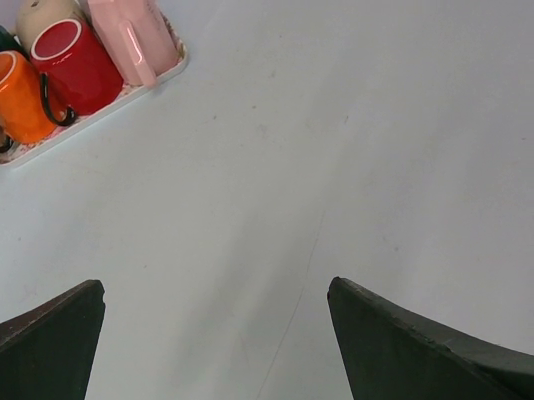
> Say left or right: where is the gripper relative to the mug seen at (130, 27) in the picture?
Right
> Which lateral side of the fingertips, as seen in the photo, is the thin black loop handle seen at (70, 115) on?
Left
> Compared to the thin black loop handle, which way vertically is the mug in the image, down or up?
Up
